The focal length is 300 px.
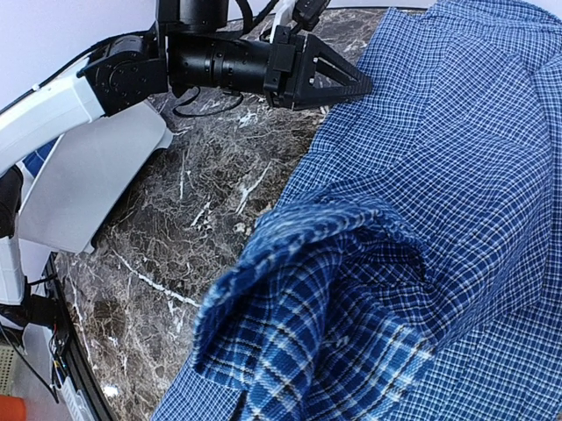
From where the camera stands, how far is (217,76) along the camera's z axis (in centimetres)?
27.0

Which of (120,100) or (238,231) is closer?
(120,100)

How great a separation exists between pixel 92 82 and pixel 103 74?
13 millimetres

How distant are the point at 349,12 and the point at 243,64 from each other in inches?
10.09

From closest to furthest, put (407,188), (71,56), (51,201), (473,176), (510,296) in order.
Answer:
(510,296), (473,176), (407,188), (51,201), (71,56)

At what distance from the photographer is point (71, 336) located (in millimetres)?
439

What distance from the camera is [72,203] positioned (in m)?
0.398

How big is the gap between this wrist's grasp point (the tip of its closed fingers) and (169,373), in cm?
27.3

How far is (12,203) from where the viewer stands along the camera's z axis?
282 millimetres

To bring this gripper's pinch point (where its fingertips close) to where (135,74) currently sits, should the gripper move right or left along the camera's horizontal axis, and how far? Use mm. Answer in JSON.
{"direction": "left", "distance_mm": 126}

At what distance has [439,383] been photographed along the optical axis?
16.4 cm

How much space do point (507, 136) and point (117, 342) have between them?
1.695 ft

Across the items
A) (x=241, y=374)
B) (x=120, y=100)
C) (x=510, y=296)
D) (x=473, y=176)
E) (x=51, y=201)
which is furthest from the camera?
(x=51, y=201)

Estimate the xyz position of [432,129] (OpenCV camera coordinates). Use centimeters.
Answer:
(14.3, -7.3, 23.6)

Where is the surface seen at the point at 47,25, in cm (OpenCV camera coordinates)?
(-50.3, -41.4, 45.0)

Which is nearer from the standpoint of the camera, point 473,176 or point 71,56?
point 473,176

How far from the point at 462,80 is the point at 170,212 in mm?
391

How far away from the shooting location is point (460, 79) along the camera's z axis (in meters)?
0.234

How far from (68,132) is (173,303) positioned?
0.265 metres

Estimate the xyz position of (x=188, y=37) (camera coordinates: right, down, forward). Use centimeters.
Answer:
(-8.3, -17.0, 25.3)

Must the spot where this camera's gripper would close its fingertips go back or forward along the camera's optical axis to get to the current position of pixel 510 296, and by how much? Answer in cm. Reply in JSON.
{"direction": "forward", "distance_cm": 6.4}

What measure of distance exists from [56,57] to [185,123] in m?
0.397

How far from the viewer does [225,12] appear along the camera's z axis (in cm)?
24.2

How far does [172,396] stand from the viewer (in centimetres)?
26.8

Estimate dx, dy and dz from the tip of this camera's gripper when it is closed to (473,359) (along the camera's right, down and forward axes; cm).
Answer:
(13.7, 5.0, 6.3)

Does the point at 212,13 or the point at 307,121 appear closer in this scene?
the point at 212,13

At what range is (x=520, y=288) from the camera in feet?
0.510
